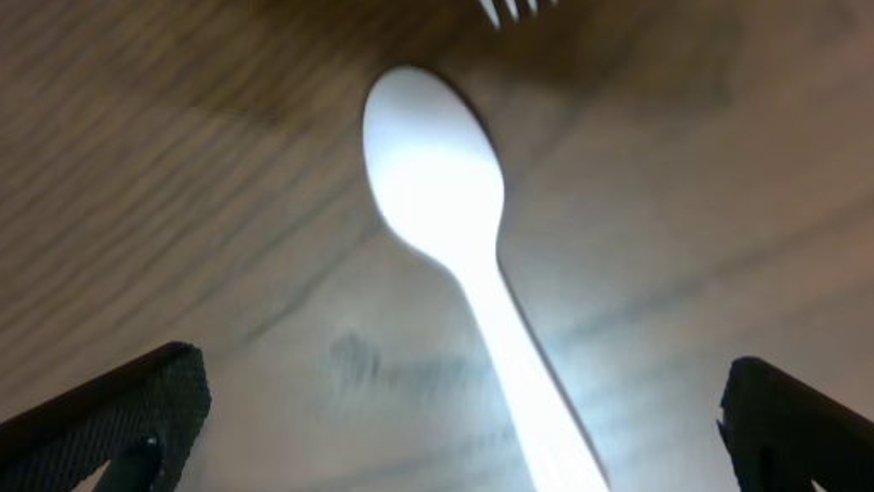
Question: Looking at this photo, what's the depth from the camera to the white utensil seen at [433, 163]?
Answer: 14.3cm.

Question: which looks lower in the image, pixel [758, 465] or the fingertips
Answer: Pixel [758, 465].

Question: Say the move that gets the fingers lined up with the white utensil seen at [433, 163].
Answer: 0.7cm to the left and 1.9cm up.

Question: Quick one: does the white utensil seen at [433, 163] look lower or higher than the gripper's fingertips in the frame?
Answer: Higher.

